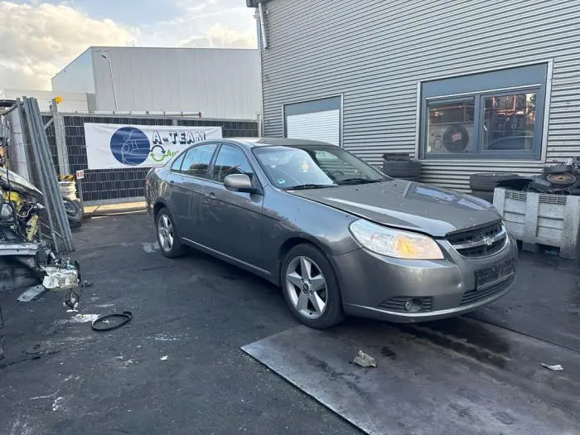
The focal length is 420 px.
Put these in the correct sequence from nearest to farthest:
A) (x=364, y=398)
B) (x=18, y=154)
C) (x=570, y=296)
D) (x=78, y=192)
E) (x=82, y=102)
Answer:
(x=364, y=398) < (x=570, y=296) < (x=18, y=154) < (x=78, y=192) < (x=82, y=102)

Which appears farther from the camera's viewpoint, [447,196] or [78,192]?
[78,192]

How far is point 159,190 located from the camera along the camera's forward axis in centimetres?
583

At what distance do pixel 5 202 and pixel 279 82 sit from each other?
9.38m

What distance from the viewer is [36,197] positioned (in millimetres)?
4555

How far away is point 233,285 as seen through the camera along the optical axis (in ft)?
15.7

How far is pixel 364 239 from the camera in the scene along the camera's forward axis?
312cm

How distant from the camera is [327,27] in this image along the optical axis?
10.3 m

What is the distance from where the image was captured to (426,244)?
303cm

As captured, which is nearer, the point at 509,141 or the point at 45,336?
the point at 45,336

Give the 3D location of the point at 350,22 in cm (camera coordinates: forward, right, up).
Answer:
(976, 141, 449)

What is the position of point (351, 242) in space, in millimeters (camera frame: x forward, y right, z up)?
(3156, 461, -185)

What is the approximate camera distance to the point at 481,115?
7.67 metres

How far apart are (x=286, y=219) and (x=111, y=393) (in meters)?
1.84

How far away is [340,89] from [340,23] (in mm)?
1520

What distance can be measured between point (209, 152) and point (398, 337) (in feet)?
9.95

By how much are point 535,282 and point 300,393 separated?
3.40 meters

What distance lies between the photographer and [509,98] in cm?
728

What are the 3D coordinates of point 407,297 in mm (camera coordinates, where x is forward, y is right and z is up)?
(2986, 828, -562)

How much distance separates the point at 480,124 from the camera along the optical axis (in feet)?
25.4

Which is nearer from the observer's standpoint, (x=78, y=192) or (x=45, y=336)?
(x=45, y=336)

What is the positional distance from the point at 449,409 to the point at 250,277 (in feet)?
9.53

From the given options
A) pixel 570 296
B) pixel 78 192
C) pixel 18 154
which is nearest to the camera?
pixel 570 296
